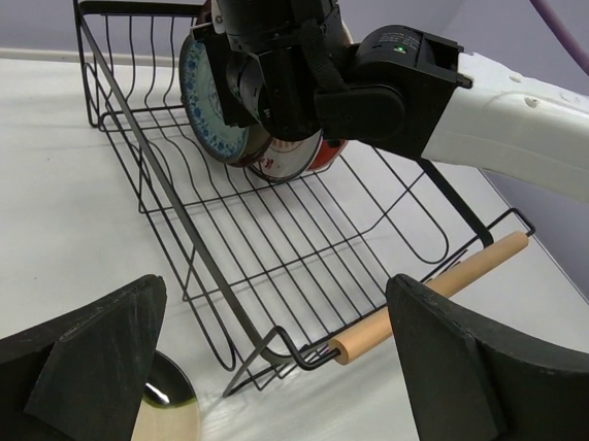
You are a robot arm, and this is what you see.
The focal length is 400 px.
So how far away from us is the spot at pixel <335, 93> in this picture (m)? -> 0.245 m
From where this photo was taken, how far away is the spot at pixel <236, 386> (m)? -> 0.390 m
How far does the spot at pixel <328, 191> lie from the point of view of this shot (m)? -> 0.615 m
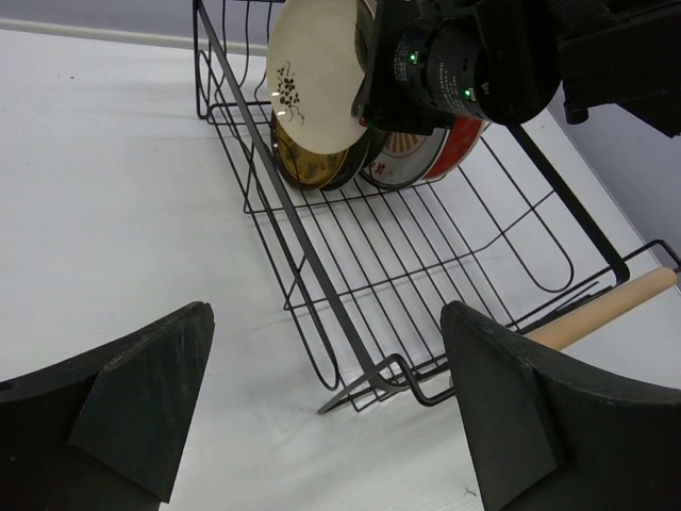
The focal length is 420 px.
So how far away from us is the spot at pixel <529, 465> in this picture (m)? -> 0.083 m
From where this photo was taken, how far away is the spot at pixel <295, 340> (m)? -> 0.413 m
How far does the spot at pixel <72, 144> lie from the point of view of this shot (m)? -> 0.437 m
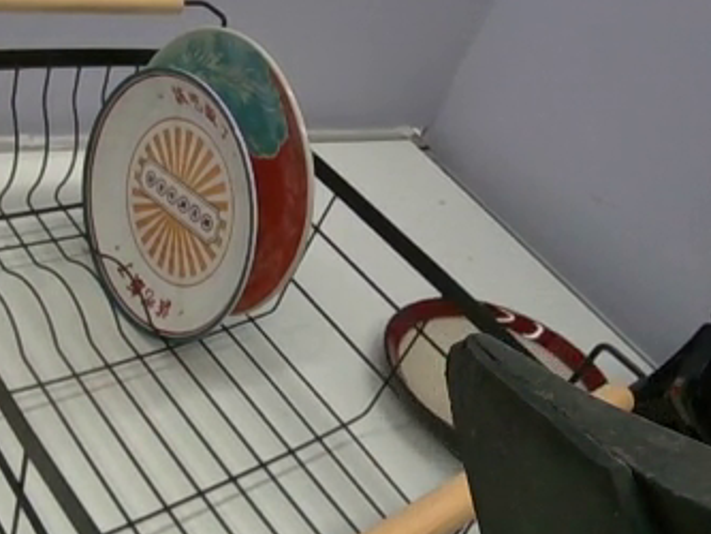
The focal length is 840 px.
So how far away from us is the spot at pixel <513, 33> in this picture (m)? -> 1.032 m
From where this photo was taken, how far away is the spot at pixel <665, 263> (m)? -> 0.926 m
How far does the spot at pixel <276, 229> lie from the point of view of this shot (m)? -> 0.560 m
